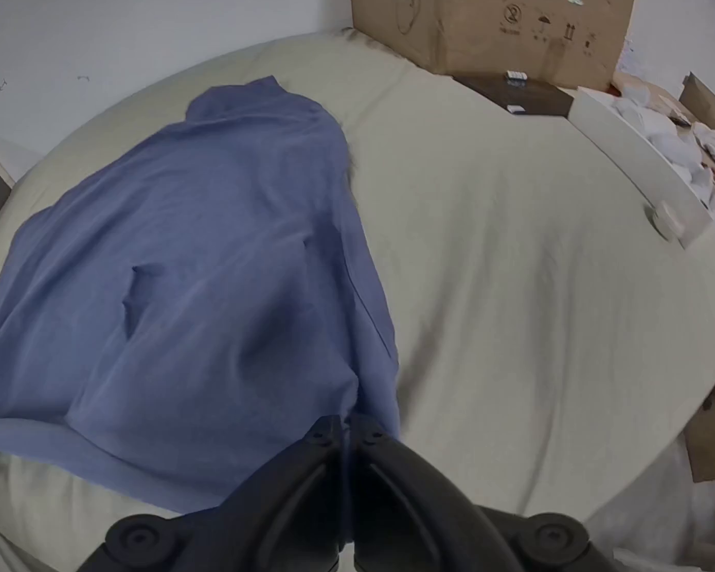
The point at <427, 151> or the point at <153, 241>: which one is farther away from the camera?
The point at <427, 151>
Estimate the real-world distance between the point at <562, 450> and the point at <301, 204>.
26.0 centimetres
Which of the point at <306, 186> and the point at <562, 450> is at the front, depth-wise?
The point at <562, 450>
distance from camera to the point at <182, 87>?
52.9 centimetres
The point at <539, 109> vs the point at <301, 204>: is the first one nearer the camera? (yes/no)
No
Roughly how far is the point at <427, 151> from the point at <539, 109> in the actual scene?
27.0 centimetres
